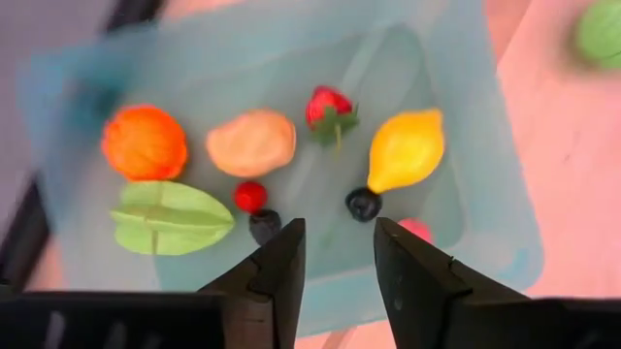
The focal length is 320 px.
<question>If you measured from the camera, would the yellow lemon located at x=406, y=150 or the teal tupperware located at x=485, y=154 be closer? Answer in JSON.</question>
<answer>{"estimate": "yellow lemon"}</answer>
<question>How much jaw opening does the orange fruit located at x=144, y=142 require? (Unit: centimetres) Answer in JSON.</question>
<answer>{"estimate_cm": 5.3}</answer>
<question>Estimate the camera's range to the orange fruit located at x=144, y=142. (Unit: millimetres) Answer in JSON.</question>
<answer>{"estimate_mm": 198}</answer>
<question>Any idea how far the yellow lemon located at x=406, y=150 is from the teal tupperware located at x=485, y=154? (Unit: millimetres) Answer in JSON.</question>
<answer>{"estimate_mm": 79}</answer>
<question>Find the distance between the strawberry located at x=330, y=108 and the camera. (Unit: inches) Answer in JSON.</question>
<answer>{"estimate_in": 7.7}</answer>
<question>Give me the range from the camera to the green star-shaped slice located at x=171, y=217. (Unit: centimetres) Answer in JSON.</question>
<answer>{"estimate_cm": 19.6}</answer>
